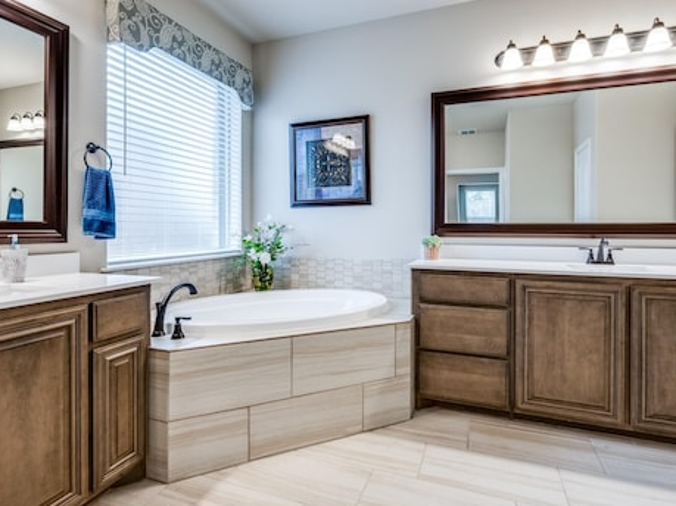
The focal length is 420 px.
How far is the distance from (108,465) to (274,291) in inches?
61.3

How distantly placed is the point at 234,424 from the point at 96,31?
208cm

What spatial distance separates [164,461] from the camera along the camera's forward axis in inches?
73.7

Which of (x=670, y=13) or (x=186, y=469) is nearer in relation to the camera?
(x=186, y=469)

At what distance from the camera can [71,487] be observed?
5.15ft

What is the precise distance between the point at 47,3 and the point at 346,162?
1907 millimetres

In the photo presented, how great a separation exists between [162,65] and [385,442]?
8.42 feet

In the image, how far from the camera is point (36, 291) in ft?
4.81

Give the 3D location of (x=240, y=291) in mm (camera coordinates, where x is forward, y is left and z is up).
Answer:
(3298, 742, -292)

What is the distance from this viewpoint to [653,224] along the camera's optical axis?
2.35 metres

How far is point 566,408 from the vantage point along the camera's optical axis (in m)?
2.20

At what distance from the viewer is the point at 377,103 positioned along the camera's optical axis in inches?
119

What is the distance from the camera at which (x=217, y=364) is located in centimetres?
193

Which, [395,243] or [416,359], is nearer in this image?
[416,359]

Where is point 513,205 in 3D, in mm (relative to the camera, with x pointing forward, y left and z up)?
(2678, -1156, 319)

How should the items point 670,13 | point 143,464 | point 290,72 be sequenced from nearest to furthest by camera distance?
point 143,464, point 670,13, point 290,72

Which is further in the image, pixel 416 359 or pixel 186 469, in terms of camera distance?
pixel 416 359

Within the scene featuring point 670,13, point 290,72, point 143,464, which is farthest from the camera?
point 290,72

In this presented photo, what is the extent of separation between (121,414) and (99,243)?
0.92 meters

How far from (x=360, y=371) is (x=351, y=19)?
246 centimetres

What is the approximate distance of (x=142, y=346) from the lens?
1.85m

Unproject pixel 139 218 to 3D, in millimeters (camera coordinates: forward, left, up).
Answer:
(2534, 1172, 213)

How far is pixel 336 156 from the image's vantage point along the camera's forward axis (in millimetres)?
3162
